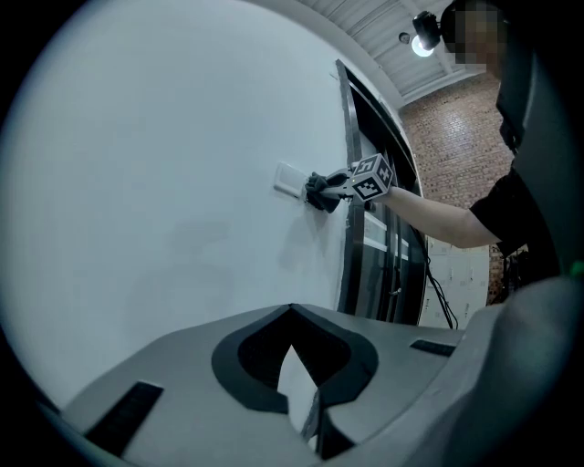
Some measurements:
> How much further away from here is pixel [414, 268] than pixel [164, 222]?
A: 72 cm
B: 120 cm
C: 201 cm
B
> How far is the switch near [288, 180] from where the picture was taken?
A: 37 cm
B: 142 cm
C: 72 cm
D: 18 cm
A
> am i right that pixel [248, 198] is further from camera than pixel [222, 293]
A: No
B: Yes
B
